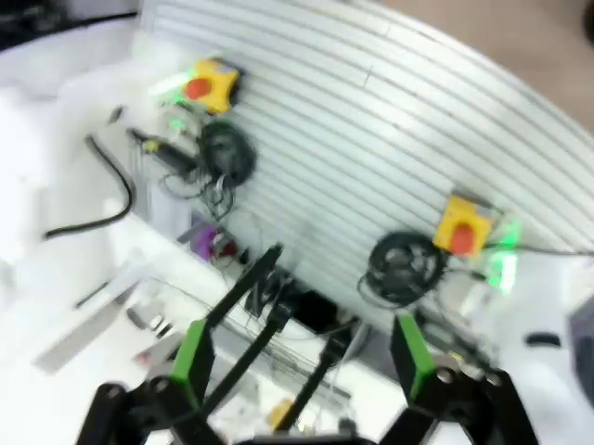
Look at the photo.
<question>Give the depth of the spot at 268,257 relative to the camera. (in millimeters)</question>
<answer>566</answer>
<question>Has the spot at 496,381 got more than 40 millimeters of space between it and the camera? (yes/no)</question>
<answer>Yes.</answer>
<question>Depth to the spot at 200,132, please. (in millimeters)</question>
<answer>649</answer>
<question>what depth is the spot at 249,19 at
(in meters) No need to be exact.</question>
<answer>0.50</answer>
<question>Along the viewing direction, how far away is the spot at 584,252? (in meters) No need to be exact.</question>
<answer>0.42</answer>
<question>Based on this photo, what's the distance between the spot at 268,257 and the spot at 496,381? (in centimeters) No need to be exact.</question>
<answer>49</answer>
